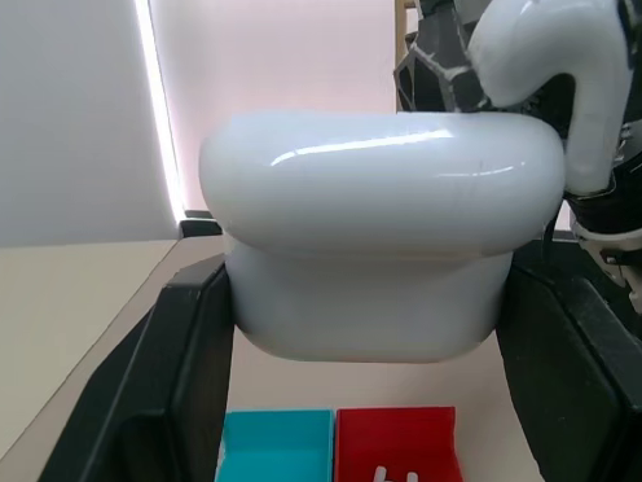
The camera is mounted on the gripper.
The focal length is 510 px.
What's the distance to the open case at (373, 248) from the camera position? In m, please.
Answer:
0.073 metres.
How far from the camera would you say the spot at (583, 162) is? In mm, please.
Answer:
83 millimetres.
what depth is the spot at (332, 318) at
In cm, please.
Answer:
8.7 centimetres.
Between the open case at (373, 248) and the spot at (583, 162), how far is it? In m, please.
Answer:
0.039 metres.
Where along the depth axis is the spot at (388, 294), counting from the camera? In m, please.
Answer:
0.084 metres.
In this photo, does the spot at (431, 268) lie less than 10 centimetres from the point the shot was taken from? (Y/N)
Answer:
Y.
